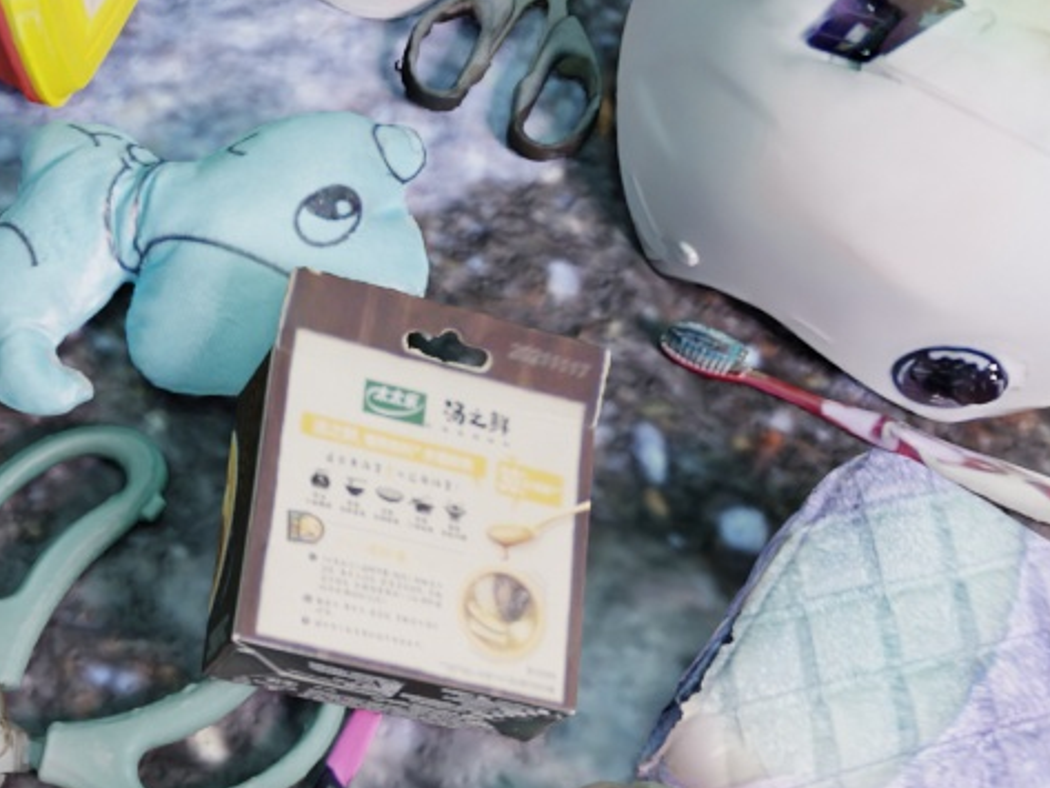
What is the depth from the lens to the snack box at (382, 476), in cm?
65.2
